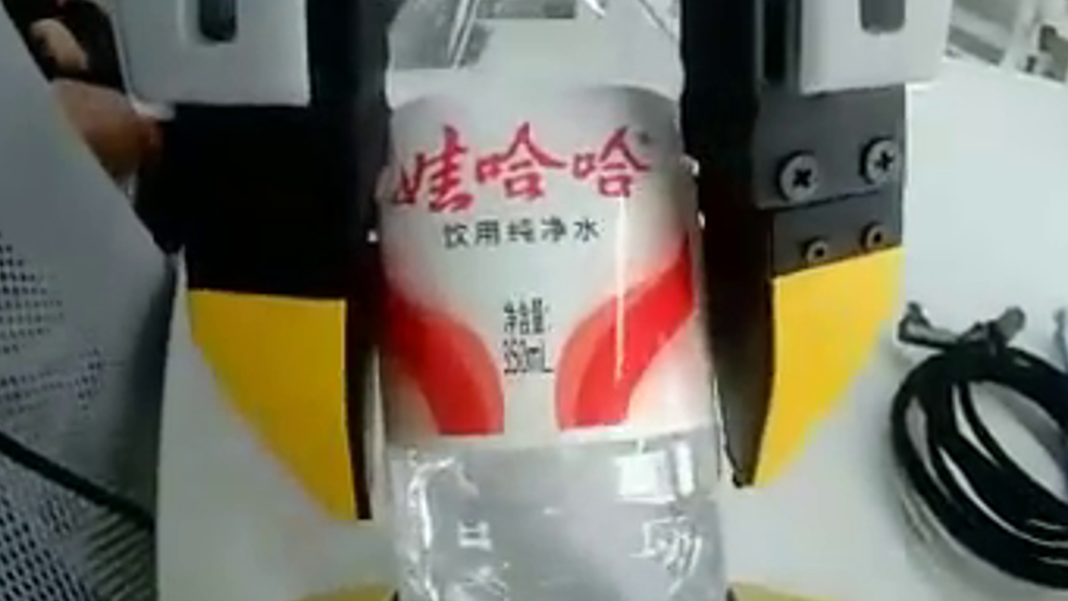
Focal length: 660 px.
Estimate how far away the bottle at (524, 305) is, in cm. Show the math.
Actual span ≈ 4.2 cm
Opposite edges: (386, 321), (698, 287)
Apparent span = √((698 − 386)² + (321 − 287)²) = 314 px
Distance from the camera = focal length × actual span ÷ apparent span = 660 × 4.2 ÷ 314 = 8.8 cm
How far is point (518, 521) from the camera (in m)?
0.084
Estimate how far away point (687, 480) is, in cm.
8.8
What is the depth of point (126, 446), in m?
0.160
